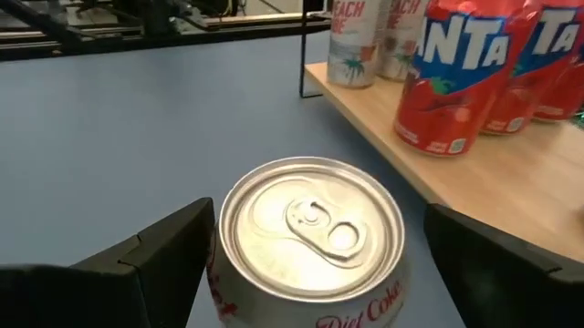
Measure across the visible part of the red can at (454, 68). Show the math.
Physical span ≈ 6.2 cm
Edges: (414, 55), (503, 84)
Span in the image = √((503 - 414)² + (84 - 55)²) = 94 px
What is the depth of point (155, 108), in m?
0.372
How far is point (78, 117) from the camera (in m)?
0.348
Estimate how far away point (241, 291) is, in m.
0.078
